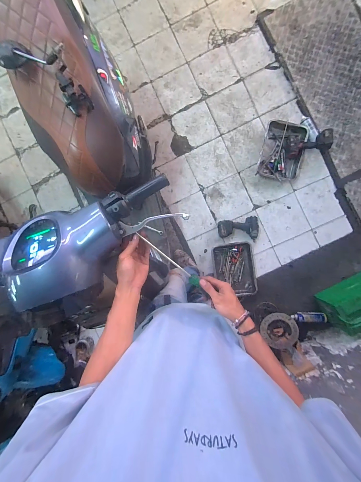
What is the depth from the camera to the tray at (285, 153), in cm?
138.9
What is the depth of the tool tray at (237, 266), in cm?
144.2
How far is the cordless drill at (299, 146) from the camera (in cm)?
133.9
